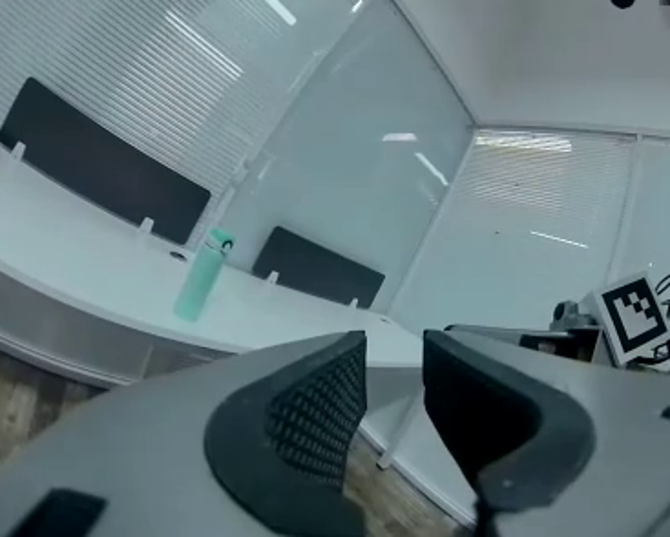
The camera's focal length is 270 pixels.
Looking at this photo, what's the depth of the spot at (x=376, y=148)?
1.402 meters
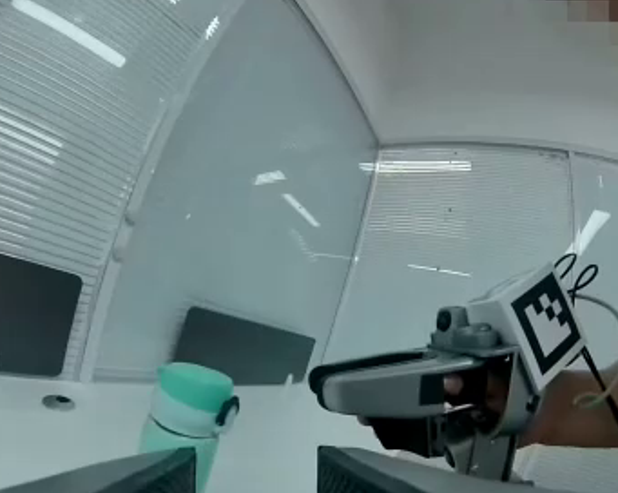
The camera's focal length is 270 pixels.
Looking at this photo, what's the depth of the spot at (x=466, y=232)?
1.461 meters
